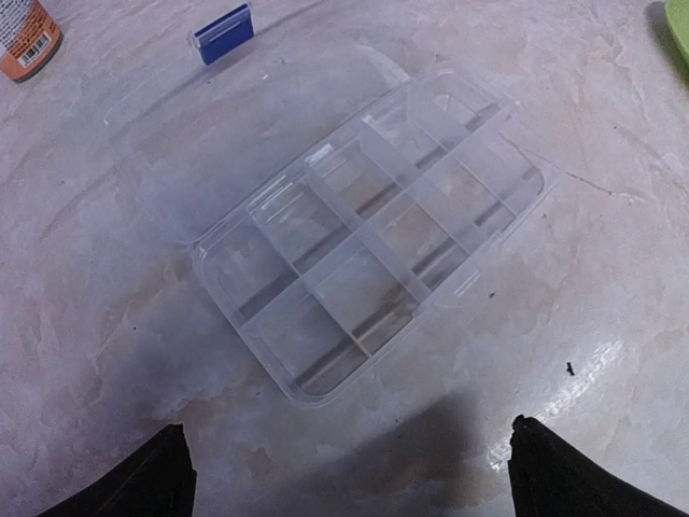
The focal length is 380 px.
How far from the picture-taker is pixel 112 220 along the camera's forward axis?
0.144 metres

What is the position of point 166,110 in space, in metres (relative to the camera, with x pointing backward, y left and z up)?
(-0.158, 0.085, 0.071)

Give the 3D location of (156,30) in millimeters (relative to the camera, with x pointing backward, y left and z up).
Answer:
(-179, 113, 136)

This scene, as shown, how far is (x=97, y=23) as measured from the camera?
191mm

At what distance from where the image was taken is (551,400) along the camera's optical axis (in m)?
0.114

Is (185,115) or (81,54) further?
(81,54)

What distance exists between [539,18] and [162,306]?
23.8 centimetres

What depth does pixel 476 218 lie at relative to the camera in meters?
0.134

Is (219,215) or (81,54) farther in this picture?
(81,54)

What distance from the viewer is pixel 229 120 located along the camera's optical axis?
0.153 metres

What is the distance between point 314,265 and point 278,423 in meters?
0.056

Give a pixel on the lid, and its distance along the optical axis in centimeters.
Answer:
(205, 119), 15.5 centimeters

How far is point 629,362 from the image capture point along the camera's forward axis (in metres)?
0.115

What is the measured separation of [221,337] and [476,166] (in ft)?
0.378

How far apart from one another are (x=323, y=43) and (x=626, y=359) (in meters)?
0.191

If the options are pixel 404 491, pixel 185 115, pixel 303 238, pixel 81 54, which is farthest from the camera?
pixel 81 54

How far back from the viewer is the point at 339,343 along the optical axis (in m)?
0.125

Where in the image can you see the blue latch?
(224,32)

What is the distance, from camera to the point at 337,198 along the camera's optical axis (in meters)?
0.140

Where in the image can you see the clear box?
[371, 264]

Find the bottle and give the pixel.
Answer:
(22,39)
